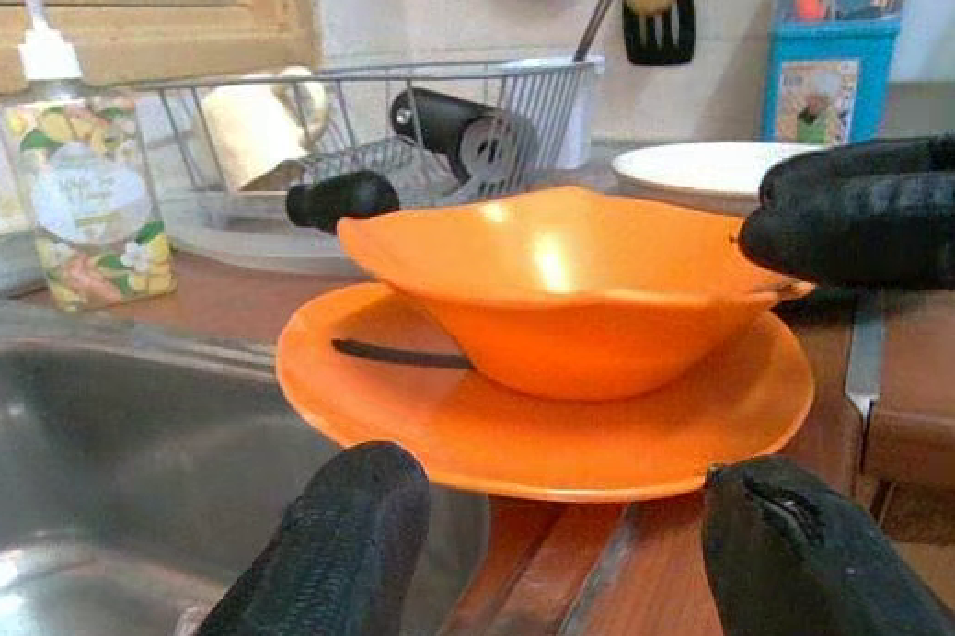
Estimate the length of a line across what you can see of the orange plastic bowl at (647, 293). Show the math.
Actual size ≈ 13.5 cm
Edges: (403, 293), (805, 293)
Size in the image = 805 - 403 = 402 px
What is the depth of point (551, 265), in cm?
37.3
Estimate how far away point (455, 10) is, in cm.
86.3
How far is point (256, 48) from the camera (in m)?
0.702
